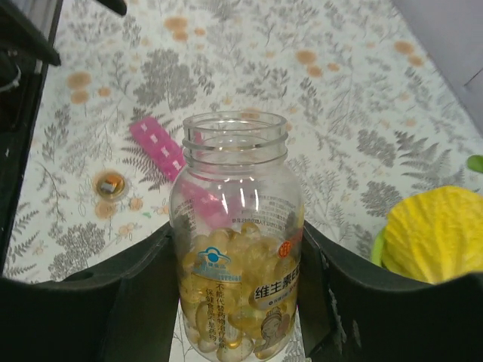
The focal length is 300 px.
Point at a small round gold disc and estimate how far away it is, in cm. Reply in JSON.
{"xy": [111, 182], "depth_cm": 40.2}
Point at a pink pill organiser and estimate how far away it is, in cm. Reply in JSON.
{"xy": [164, 152], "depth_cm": 41.0}
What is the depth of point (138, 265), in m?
0.085
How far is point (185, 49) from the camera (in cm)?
54.7
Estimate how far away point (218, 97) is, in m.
0.493
